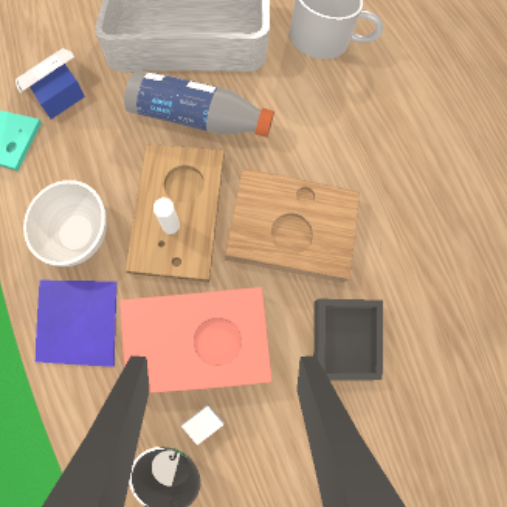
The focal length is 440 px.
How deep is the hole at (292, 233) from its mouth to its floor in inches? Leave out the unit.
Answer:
0.3
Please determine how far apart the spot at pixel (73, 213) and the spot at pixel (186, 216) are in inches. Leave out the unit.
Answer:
4.9
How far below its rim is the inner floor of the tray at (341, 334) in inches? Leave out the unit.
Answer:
0.6
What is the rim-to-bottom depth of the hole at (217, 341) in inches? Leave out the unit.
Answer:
0.2
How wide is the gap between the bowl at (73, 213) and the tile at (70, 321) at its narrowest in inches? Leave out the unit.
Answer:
0.8
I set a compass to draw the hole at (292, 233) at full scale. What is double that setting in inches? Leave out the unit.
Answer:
1.6
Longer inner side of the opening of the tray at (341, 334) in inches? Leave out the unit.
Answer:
2.6
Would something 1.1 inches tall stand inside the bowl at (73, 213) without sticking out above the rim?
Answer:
yes
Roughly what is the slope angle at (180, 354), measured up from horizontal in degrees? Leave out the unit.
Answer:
0
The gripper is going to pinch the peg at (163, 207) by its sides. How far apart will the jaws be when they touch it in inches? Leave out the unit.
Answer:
0.7
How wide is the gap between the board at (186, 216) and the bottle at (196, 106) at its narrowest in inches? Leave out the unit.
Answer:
0.7
